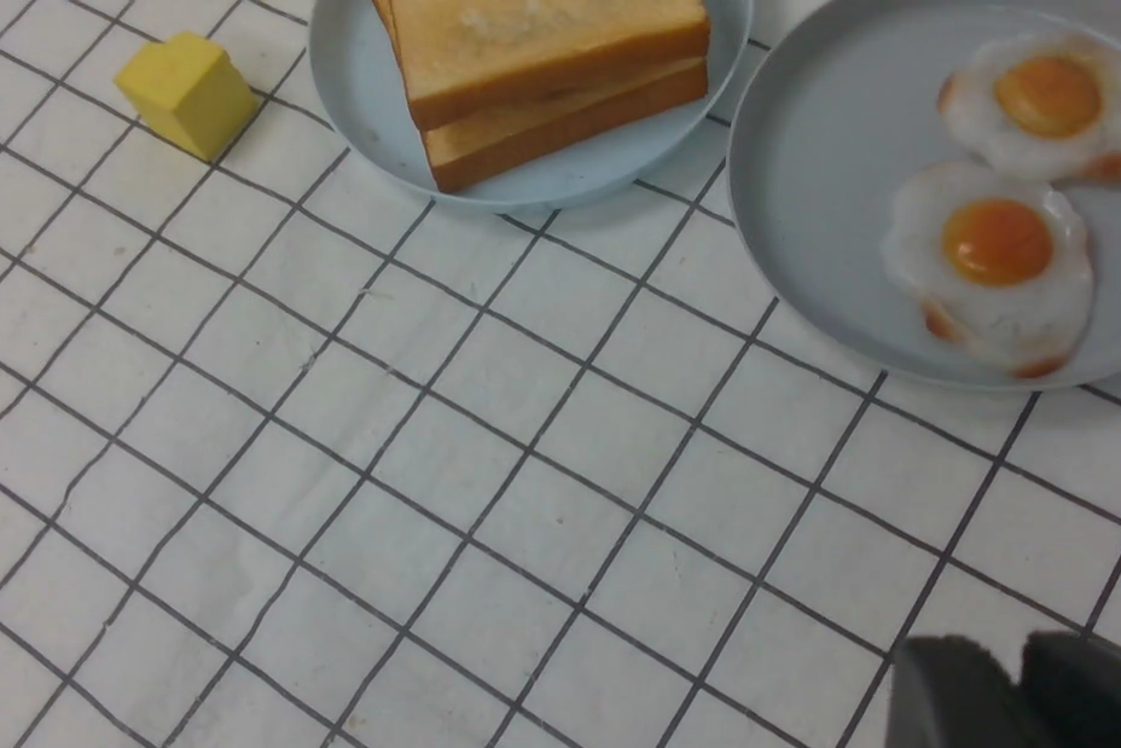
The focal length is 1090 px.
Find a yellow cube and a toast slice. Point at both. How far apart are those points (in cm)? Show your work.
Yellow cube: pixel (185, 88), depth ≈ 45.1 cm
Toast slice: pixel (497, 140), depth ≈ 44.0 cm
Offset in the image plane ≈ 13.0 cm
Depth offset = 45.1 - 44.0 = 1.1 cm
Straight-line distance = √(offset in the image plane² + depth offset²) = √(13.0² + 1.1²) = 13.0 cm
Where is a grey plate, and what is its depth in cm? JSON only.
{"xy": [840, 131], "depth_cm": 43.6}
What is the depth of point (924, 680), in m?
0.098
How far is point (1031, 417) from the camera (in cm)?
38.6
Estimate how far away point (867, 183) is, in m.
0.426
